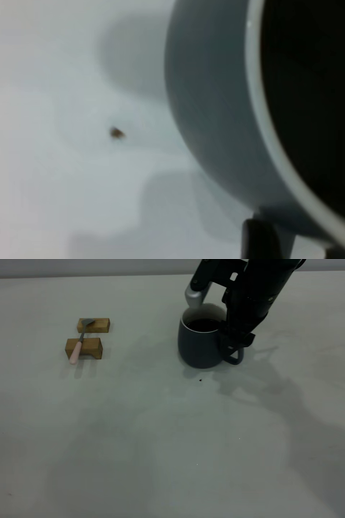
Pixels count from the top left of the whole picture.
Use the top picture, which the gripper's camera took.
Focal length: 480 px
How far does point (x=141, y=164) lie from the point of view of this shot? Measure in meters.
0.17 meters
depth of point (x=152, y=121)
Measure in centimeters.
17 centimeters
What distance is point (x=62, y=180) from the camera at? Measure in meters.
0.17 meters
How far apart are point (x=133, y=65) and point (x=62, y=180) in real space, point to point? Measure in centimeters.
5 centimeters
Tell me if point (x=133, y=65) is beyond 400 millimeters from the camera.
nope
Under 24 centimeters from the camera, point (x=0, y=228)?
yep
